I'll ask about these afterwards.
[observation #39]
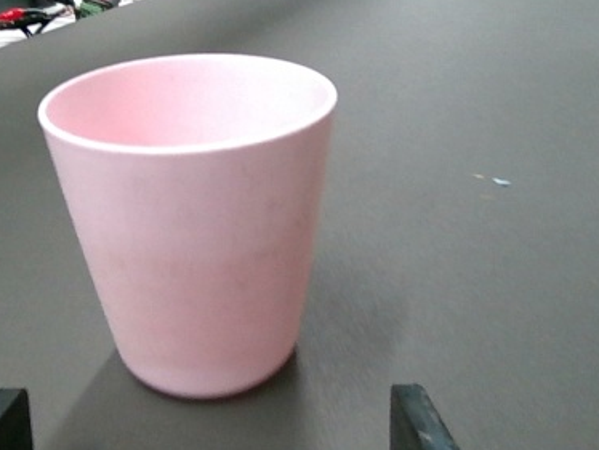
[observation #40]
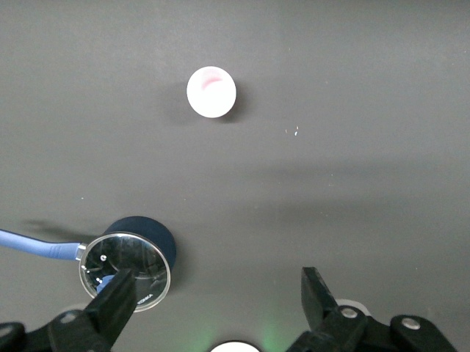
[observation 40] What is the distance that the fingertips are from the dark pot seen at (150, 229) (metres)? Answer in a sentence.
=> The separation between the fingertips and the dark pot seen at (150, 229) measures 0.423 metres.
